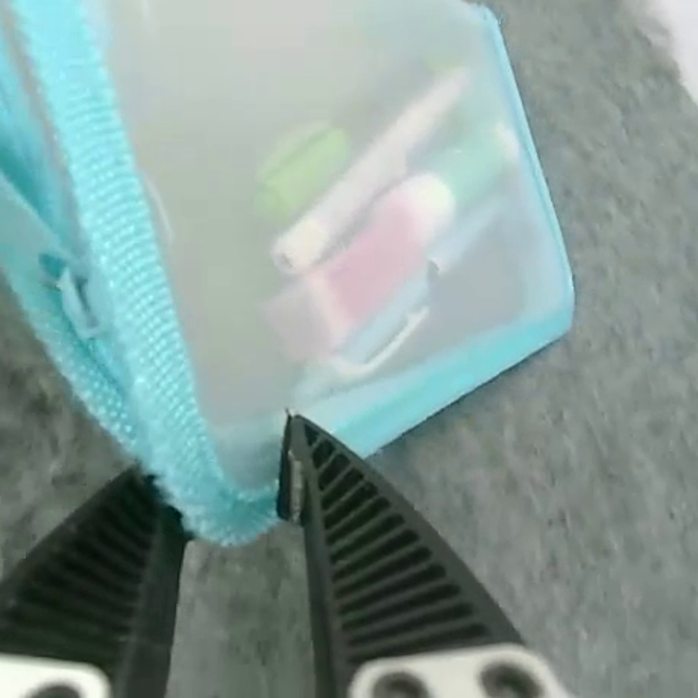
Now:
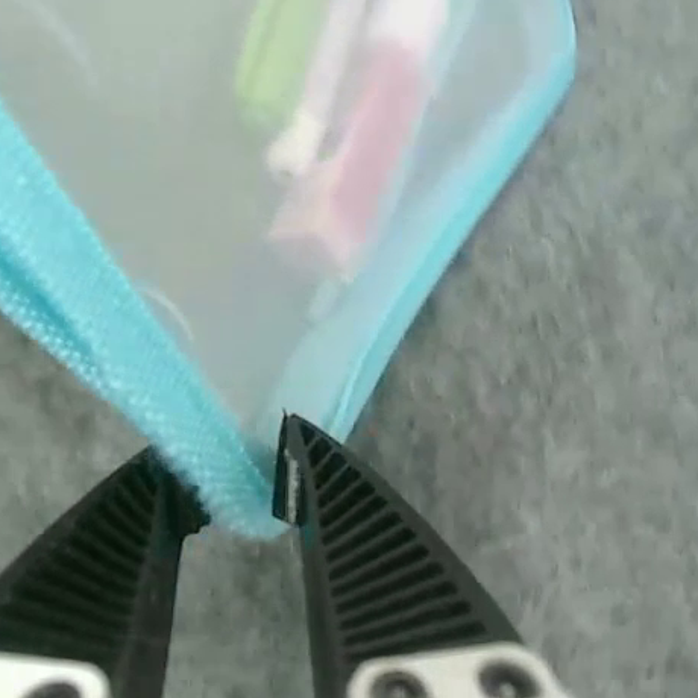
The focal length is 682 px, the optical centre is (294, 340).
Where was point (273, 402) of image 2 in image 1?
hidden
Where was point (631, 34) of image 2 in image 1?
[629, 255]
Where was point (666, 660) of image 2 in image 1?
out of view
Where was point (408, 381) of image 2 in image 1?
hidden
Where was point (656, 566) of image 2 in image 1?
out of view
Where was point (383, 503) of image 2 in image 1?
on the gripper
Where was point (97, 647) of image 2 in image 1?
on the gripper
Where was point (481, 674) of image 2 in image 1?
on the gripper
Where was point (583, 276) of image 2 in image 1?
[602, 471]
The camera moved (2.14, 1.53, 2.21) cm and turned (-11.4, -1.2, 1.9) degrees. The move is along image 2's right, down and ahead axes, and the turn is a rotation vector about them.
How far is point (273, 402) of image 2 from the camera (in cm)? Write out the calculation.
Same point in image 1: hidden, so can't triangulate
Depth ≈ 17.2 cm
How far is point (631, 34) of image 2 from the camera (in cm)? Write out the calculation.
Same point in image 1: (629, 255)
Lens distortion: small
With the camera's turn undone = (629, 255) rotated by (11.4, 1.2, -1.9) degrees = (658, 98)
Disparity in y = 98 - 34 = 64 px
Pixels from centre = 98 - 340 = -242 px
Depth = (focal length × move down - pixels from centre × move ahead) / disparity = (682 × 1.53 - (-242) × 2.21) / 64 = (1043.46 - (-534.82)) / 64 = 1578.28 / 64 = 24.7 cm
